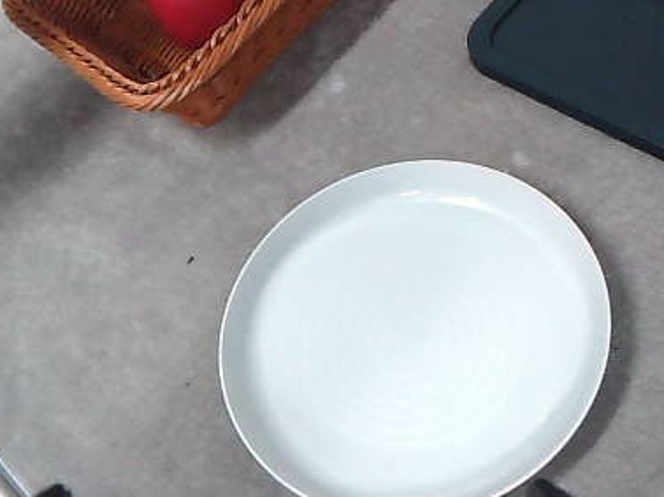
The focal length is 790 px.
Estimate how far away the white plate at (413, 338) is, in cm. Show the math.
True size ≈ 18.5 cm
Opposite edges: (218, 341), (610, 341)
Apparent size = 610 - 218 = 392 px
Depth = focal length × true size / apparent size = 790 × 18.5 / 392 = 37.3 cm
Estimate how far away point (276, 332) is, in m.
0.410
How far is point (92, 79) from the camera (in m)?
0.460
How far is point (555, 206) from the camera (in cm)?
37.4
